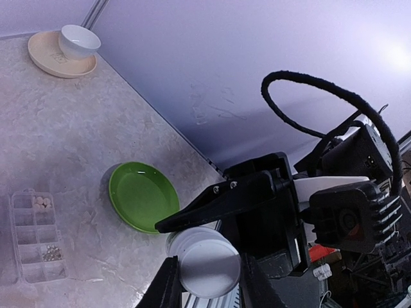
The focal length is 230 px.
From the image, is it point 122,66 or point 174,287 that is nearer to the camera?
point 174,287

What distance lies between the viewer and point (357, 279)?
8.441ft

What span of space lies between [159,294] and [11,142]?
1.241ft

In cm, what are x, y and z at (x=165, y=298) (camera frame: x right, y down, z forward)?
(-1.3, 4.7, 6.3)

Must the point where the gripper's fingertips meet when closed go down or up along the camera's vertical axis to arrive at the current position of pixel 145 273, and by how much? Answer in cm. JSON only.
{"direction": "down", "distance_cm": 14.3}

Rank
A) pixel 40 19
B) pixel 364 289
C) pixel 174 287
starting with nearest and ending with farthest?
1. pixel 174 287
2. pixel 40 19
3. pixel 364 289

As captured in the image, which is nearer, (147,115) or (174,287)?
(174,287)

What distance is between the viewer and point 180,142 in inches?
24.78

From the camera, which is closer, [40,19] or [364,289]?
[40,19]

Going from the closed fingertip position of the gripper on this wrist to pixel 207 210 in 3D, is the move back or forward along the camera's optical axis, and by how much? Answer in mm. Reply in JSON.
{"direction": "forward", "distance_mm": 41}

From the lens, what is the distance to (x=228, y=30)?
0.56 m

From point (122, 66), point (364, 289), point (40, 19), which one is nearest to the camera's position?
point (40, 19)

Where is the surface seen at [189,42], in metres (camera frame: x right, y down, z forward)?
(-0.048, -0.329, 0.608)

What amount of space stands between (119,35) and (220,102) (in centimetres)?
41.3

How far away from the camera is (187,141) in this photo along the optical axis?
2.210 feet

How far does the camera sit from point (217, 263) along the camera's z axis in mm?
88

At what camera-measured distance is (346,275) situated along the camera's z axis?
99.40 inches

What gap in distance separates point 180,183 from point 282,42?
1.501 feet

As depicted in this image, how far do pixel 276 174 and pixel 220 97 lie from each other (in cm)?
52.7

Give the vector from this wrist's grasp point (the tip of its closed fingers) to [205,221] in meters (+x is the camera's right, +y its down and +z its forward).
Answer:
(-0.002, -0.011, 0.038)

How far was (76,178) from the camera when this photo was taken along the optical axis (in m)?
0.34

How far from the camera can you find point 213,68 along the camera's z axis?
626mm

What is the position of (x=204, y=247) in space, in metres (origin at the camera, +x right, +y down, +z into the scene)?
(-0.001, 0.039, 0.090)

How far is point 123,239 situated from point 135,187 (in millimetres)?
110

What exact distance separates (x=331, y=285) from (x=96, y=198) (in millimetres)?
3418

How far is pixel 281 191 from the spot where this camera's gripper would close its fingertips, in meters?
0.08

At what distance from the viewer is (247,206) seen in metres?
0.14
